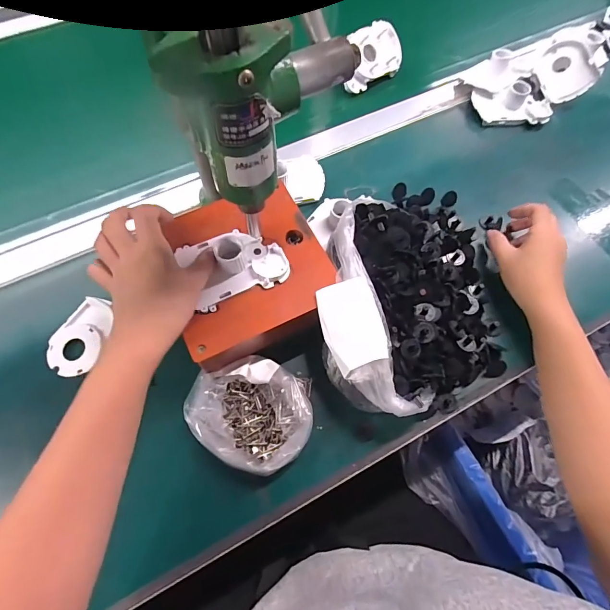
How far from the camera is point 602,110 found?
52.8cm

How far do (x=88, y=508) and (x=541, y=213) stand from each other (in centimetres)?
47.4

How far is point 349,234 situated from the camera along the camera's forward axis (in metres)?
0.37

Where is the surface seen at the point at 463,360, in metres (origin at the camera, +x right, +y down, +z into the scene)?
(0.159, 0.056, 0.383)

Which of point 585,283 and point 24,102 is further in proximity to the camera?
point 24,102

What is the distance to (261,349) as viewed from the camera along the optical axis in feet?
1.25

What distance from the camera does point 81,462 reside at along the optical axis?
251 mm

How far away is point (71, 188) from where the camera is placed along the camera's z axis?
786mm

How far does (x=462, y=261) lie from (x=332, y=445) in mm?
244

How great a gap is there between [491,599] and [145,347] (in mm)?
278

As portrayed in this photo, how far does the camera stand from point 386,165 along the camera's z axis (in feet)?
1.73

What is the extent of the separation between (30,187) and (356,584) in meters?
0.85

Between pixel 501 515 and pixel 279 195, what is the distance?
1.546ft

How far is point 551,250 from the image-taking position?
15.04 inches

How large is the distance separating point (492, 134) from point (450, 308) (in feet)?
0.99

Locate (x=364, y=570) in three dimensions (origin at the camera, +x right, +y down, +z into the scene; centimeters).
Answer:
(5.0, 22.1, 31.8)

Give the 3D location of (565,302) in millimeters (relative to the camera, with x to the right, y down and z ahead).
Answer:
(251, -2, 367)

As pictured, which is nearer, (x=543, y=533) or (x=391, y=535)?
(x=391, y=535)

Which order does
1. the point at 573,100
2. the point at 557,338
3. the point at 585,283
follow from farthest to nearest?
the point at 573,100
the point at 585,283
the point at 557,338

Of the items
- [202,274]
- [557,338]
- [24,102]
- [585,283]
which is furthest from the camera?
[24,102]

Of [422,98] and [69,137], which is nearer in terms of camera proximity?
[422,98]

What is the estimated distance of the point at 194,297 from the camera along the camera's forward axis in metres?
0.32

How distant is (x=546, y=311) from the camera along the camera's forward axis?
0.38m
